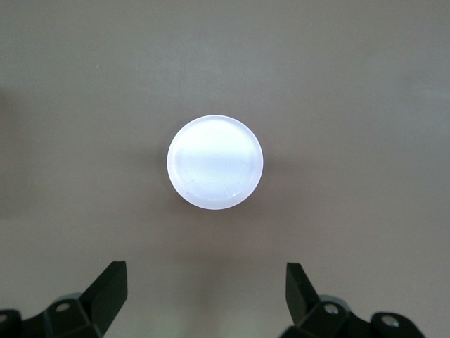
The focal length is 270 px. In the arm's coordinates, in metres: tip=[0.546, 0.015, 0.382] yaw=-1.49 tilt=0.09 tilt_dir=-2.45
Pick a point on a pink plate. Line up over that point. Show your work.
Pink plate: at (214, 161)
Spot straight below the gripper: (209, 164)
Offset right in the picture ≈ 0.009 m
Offset up in the picture ≈ 0.005 m
Picture right, in the arm's axes = (cos(yaw), sin(yaw)) = (cos(-1.49), sin(-1.49)) = (0.081, -0.997)
Picture up, in the arm's axes = (-sin(yaw), cos(yaw)) = (0.997, 0.081)
Move = offset right × picture right + offset up × picture up = 0.009 × (0.081, -0.997) + 0.005 × (0.997, 0.081) = (0.006, -0.009) m
Target = tip + move = (0.546, 0.015) + (0.006, -0.009) = (0.552, 0.006) m
Distance to move = √(0.006² + (-0.009)²) = 0.011 m
Already lined up (within 0.02 m)? 0.011 < 0.02, so yes
